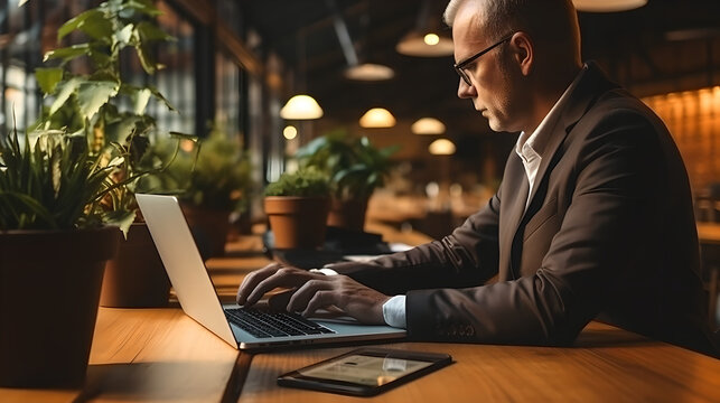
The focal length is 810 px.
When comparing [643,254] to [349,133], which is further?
[349,133]

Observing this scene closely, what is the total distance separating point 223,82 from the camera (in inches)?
311

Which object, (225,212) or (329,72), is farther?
(329,72)

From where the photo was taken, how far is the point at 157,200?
1424 millimetres

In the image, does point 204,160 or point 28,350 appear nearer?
point 28,350

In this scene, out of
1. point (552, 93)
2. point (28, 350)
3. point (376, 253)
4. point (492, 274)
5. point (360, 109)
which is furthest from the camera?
point (360, 109)

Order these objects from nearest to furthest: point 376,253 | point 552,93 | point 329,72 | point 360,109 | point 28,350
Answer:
point 28,350, point 552,93, point 376,253, point 329,72, point 360,109

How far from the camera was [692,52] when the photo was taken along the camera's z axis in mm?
11047

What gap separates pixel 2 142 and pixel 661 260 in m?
1.27

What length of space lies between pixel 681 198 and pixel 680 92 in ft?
34.7

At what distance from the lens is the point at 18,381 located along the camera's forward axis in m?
1.05

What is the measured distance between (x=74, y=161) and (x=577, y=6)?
7.32 ft

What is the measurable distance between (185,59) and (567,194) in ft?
16.2

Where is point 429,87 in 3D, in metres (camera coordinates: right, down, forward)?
(1.96, -3.22, 22.97)

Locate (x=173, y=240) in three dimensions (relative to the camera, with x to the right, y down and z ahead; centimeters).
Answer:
(-33, 7, 144)

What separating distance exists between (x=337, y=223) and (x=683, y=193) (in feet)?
6.97

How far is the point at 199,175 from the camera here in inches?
120

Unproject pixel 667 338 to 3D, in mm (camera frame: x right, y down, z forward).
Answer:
(646, 288, 1703)

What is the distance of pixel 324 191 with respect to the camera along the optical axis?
120 inches

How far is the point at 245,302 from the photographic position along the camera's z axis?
1720 millimetres

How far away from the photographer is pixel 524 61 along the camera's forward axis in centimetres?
188

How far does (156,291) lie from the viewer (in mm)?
1813

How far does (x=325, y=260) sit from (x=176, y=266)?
106 cm
